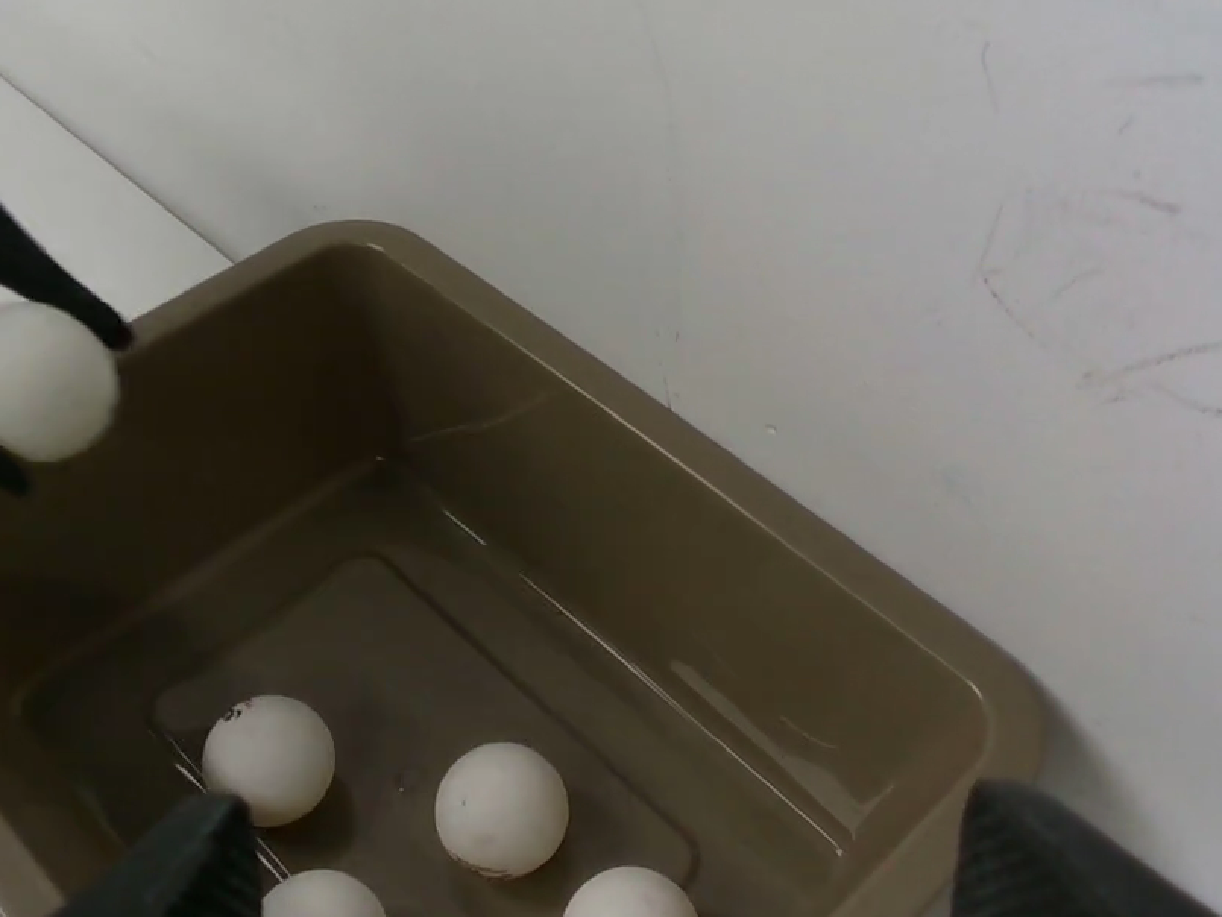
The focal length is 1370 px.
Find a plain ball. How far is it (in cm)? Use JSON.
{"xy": [270, 746], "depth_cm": 41.6}
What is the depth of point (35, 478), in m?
0.44
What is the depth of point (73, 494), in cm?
44.9
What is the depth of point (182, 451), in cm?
47.3
